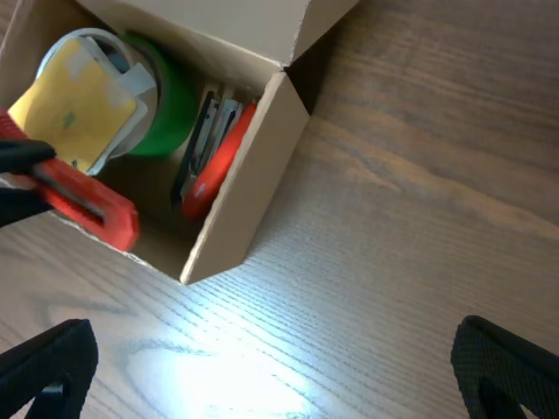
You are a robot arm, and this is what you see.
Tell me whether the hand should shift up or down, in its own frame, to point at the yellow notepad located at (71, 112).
Up
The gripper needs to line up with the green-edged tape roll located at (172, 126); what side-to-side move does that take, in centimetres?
Left by 7.7 cm
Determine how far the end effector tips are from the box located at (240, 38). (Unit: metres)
0.170 m
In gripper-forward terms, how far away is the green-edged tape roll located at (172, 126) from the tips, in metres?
0.217 m
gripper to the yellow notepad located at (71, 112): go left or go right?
Left
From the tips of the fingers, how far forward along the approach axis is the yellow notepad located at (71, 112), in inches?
6.4 in
